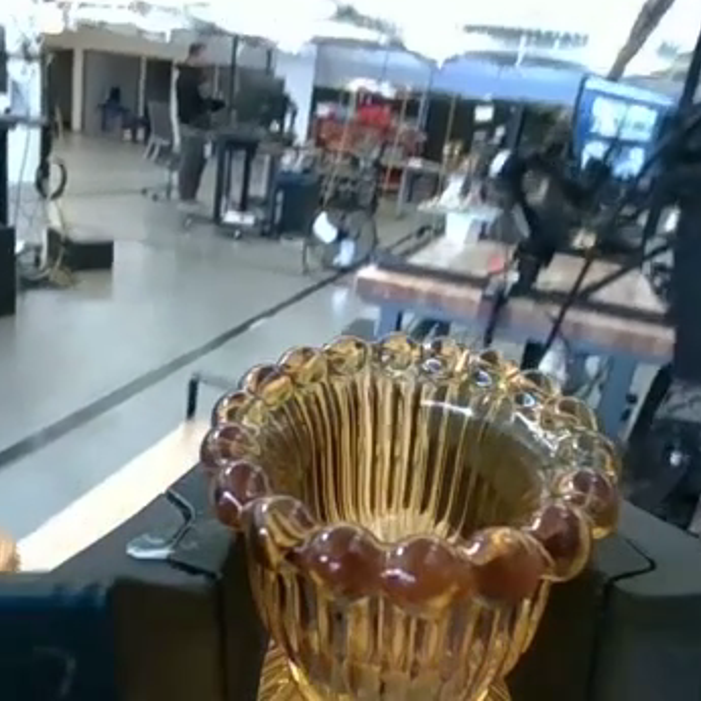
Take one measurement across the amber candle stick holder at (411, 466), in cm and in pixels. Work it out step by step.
Actual size ≈ 4.2 cm
Edge pixels: (218, 517), (616, 517)
Apparent size = 616 - 218 = 398 px
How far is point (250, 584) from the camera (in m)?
0.075
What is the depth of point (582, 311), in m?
1.674
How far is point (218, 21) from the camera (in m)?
4.900
